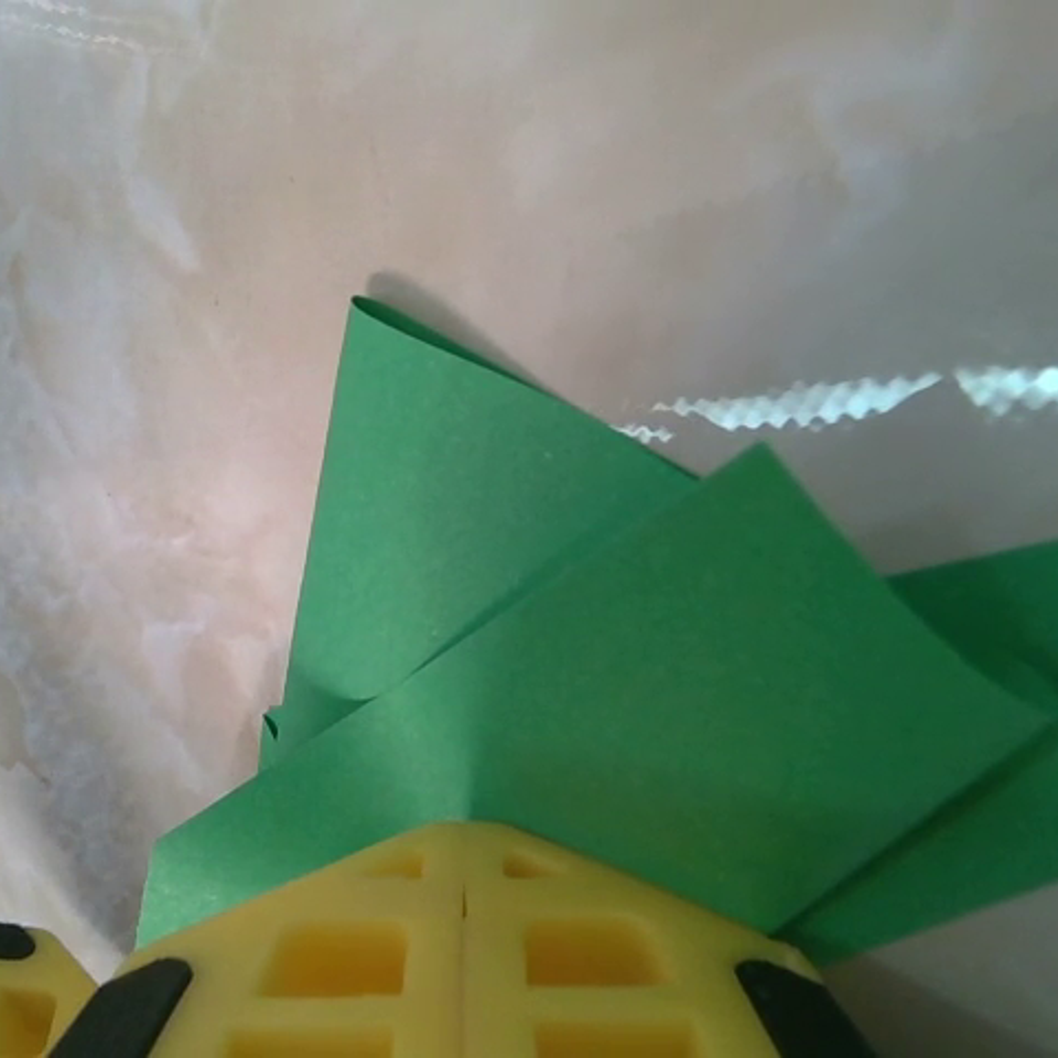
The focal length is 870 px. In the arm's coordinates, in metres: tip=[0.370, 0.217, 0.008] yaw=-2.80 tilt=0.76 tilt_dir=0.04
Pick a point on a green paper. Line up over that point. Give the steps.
Green paper: pixel (688, 710)
Where the gripper would land: (487, 855)
Error right in the image ≈ 0.025 m
Error up in the image ≈ 0.026 m
Image right, in the arm's axes = (cos(yaw), sin(yaw)) = (cos(-2.80), sin(-2.80)) = (-0.942, -0.335)
Image up, in the arm's axes = (-sin(yaw), cos(yaw)) = (0.335, -0.942)
Move = error right · image right + error up · image up = 0.025 · (-0.942, -0.335) + 0.026 · (0.335, -0.942) = (-0.015, -0.033) m
Target = tip + move = (0.370, 0.217) + (-0.015, -0.033) = (0.355, 0.184) m
Distance to move = √((-0.015)² + (-0.033)²) = 0.036 m
Lined up already (within 0.02 m)? 0.036 ≥ 0.02, so no
